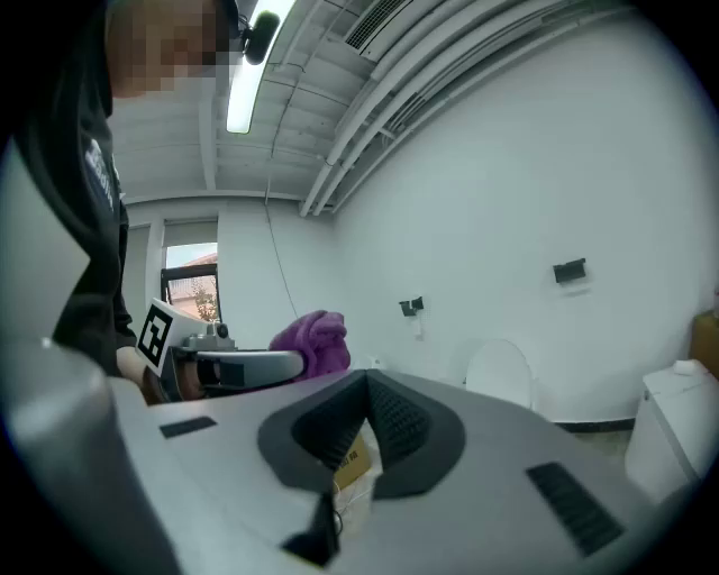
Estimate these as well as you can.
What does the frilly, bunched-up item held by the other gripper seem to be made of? Soft fabric
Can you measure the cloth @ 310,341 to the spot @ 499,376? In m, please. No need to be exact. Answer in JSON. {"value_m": 1.01}
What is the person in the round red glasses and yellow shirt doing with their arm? The person's top is dark, not yellow, and their face is blurred out, so no red glasses can be seen; their arm reaches down towards a gripper.
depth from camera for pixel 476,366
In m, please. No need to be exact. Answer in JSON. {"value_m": 0.79}
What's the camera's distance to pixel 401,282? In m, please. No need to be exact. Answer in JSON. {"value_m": 1.54}
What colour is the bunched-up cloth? Purple
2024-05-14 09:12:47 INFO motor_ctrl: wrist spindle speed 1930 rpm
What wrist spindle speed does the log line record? The log line records a wrist spindle speed of 1930 rpm.
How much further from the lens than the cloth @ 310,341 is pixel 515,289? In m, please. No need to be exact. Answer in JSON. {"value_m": 0.67}
